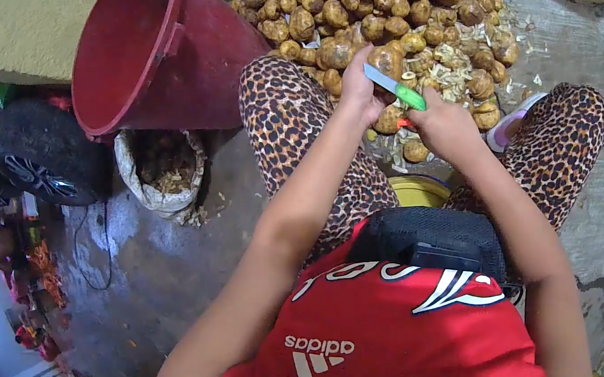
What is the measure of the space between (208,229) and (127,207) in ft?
1.715

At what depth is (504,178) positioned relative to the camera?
0.940ft

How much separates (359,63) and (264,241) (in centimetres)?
25.8

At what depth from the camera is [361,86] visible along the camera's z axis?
32.7cm

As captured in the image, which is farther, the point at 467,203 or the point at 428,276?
the point at 467,203

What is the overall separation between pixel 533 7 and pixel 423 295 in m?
0.961

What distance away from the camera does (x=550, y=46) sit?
1.656 feet

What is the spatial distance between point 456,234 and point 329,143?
19.1cm

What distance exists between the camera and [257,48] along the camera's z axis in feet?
2.336

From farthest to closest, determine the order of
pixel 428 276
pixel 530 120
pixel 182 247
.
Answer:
1. pixel 182 247
2. pixel 530 120
3. pixel 428 276

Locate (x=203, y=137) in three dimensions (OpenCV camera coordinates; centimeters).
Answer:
(-36.2, -17.9, 94.6)

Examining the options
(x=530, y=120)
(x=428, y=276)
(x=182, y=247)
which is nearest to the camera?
(x=428, y=276)

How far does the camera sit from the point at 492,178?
295 millimetres

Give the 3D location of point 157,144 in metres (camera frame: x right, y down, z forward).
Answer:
(-0.547, -0.151, 0.923)

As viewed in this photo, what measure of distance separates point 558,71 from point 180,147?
4.195 ft

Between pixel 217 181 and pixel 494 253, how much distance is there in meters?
0.897

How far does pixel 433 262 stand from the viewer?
0.817 feet

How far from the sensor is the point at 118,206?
3.878 feet

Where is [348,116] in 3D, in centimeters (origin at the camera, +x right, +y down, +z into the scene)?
(5.7, -9.1, 33.6)

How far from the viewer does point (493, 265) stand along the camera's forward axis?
26.0cm

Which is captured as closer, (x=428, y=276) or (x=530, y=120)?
(x=428, y=276)

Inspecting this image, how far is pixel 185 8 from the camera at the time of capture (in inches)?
15.59
